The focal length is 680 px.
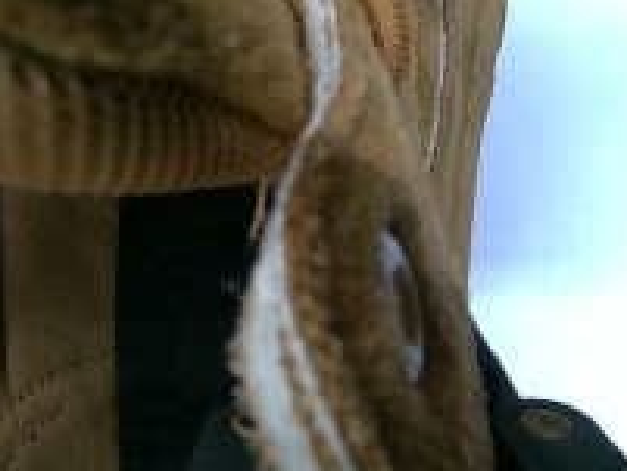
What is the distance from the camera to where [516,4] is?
35.9cm

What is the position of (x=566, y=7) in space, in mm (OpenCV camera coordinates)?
(129, -116, 354)

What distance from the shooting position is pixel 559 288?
1.157 ft

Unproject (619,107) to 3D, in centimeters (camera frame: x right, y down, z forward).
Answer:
(15.4, -6.4, 34.8)

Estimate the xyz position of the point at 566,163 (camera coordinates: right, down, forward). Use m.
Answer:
(0.130, -0.037, 0.353)

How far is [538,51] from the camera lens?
35.7 centimetres

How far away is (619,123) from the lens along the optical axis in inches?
13.68

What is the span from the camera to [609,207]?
0.35m

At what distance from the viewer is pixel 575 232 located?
35.1cm

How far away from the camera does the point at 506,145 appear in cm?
35.9

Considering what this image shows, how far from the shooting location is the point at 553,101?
354 mm

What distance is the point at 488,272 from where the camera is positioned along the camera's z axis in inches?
14.18
